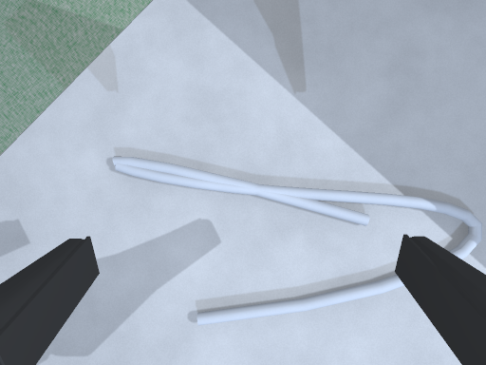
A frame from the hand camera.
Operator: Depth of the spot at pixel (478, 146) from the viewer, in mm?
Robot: 164 mm
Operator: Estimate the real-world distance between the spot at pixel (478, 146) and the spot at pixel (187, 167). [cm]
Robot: 16.8 cm
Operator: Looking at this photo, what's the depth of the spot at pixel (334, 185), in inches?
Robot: 6.5 in
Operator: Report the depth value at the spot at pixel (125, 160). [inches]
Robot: 6.4 in
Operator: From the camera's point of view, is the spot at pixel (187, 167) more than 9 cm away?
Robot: Yes
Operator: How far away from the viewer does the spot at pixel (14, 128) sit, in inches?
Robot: 38.6 in
